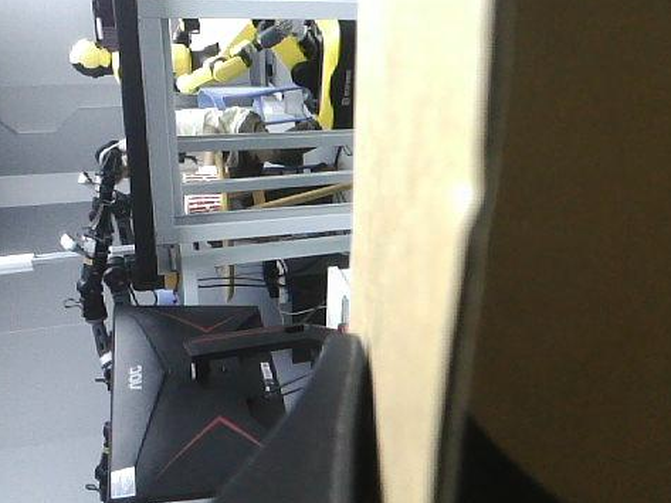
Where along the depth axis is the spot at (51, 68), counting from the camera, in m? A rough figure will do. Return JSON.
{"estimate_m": 4.4}
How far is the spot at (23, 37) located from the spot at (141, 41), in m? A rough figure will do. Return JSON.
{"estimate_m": 3.3}
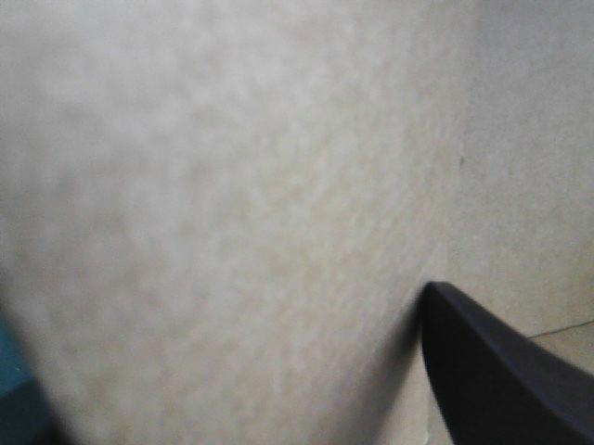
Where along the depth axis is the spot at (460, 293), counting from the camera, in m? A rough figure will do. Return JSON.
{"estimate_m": 0.1}
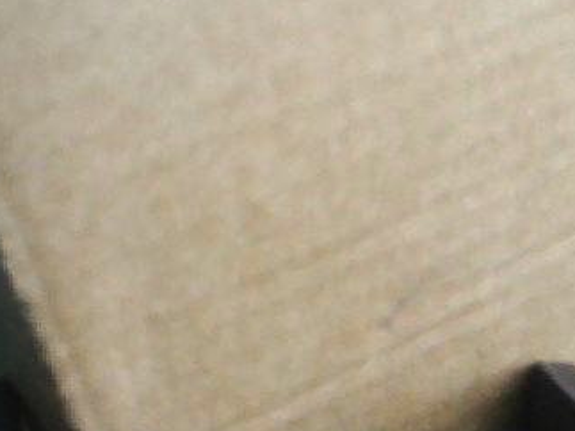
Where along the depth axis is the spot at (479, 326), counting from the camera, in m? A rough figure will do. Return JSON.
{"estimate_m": 0.1}
